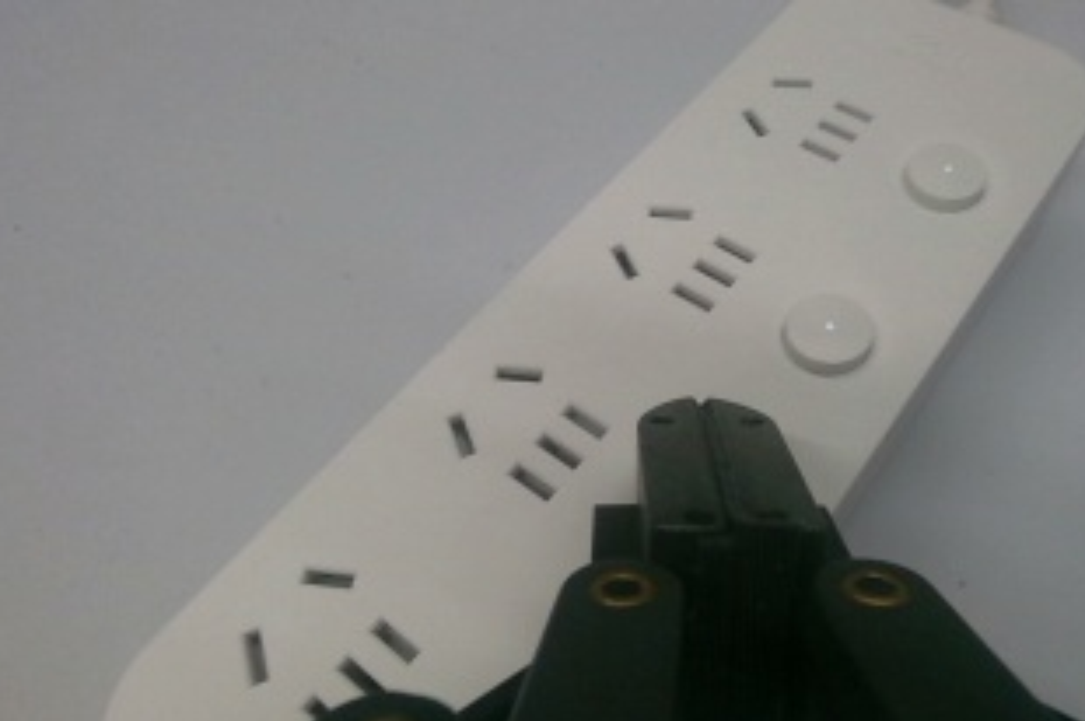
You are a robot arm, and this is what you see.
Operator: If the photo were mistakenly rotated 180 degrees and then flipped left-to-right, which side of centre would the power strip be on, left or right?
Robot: right
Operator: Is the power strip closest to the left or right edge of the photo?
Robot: right
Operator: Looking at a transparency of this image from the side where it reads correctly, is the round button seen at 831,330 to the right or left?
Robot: right
